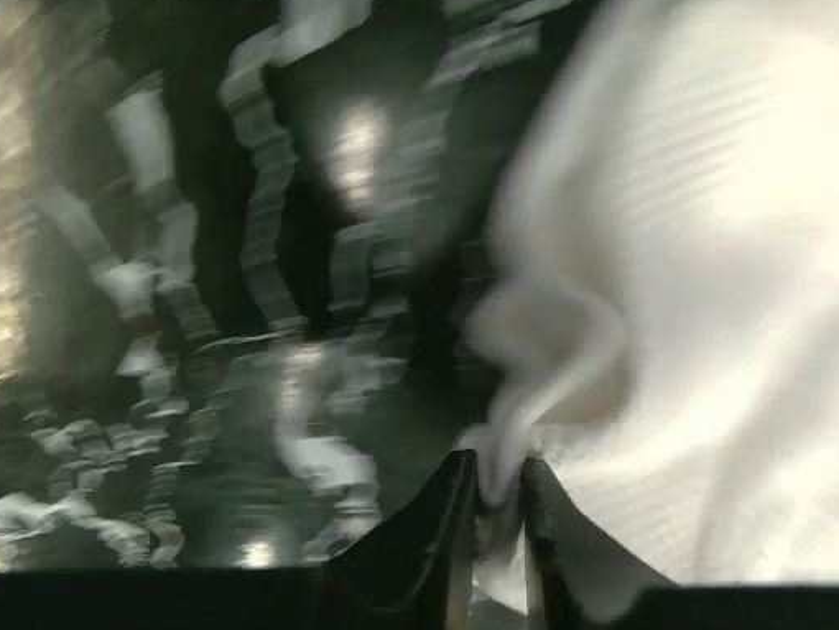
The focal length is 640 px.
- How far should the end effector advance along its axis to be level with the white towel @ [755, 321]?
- 31 millimeters
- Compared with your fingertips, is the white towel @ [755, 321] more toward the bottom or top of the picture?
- top
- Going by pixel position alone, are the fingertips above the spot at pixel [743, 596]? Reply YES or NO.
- YES
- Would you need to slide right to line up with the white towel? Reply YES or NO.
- YES
